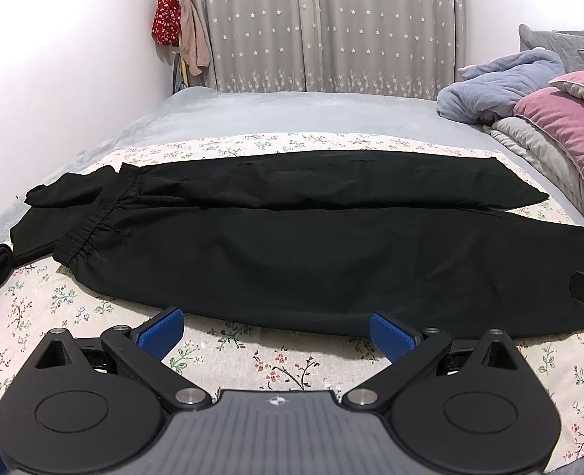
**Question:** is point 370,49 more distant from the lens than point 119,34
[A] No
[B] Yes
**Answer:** B

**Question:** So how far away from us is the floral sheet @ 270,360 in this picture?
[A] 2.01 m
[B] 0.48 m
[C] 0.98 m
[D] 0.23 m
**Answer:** D

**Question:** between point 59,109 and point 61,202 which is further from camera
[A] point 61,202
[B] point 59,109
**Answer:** B

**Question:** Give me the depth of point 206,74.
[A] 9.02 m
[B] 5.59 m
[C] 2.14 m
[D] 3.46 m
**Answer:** C

